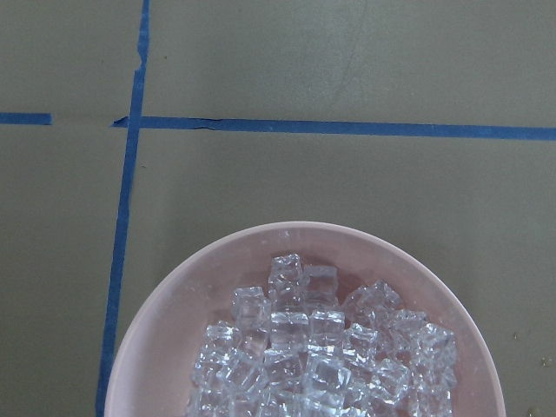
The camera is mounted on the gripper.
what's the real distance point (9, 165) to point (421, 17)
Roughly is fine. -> 367 mm
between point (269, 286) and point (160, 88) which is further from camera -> Point (160, 88)
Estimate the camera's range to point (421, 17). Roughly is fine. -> 336 mm
